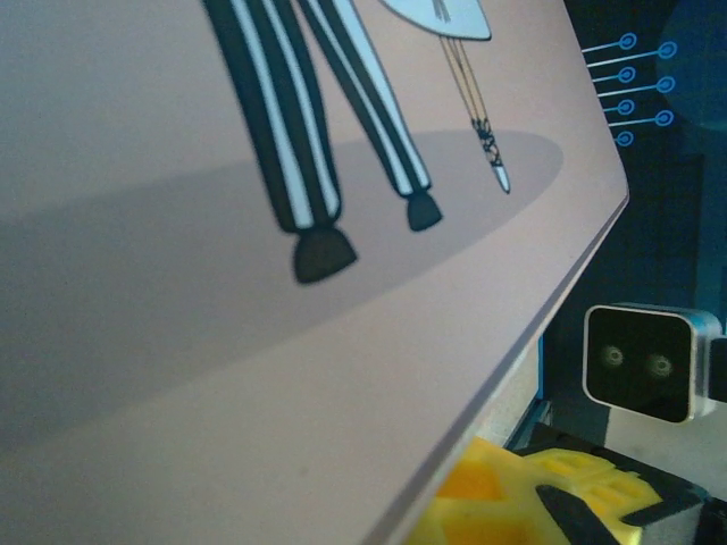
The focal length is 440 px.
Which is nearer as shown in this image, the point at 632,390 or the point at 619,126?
the point at 632,390

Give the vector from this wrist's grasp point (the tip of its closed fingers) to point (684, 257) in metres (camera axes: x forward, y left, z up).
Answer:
(0.431, -0.383, 0.052)

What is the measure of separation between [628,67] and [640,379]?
493 millimetres

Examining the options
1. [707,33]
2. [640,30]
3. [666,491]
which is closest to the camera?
[666,491]

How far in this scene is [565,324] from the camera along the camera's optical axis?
0.619 m

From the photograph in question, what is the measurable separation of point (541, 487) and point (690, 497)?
0.114 metres

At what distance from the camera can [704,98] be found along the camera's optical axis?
0.484 m

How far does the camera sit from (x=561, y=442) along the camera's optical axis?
0.179 meters

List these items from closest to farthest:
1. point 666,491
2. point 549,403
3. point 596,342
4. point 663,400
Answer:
1. point 666,491
2. point 663,400
3. point 596,342
4. point 549,403

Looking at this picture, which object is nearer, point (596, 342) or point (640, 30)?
point (596, 342)

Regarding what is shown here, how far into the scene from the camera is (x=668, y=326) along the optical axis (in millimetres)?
166

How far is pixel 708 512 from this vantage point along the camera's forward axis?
0.473ft

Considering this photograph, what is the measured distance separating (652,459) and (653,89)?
1.628ft

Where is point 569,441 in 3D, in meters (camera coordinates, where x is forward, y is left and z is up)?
(0.179, -0.084, -0.069)

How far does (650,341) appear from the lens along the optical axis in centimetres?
17.1

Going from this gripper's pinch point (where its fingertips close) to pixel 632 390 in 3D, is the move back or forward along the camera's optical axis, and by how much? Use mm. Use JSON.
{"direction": "forward", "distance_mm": 83}

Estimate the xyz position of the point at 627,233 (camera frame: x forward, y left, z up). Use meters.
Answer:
(0.553, -0.333, 0.049)

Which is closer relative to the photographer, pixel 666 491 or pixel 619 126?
pixel 666 491

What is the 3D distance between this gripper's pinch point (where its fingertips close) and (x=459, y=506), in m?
0.037

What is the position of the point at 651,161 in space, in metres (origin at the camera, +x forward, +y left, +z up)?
(0.524, -0.345, 0.132)

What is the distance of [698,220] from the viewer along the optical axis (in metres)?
0.509

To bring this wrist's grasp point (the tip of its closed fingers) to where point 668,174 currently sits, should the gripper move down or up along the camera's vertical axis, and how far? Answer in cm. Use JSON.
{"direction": "up", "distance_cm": 15.0}

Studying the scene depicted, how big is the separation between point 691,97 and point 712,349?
466 mm

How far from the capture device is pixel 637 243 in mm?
549

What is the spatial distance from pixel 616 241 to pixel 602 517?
0.520 m

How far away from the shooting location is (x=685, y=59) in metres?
0.487
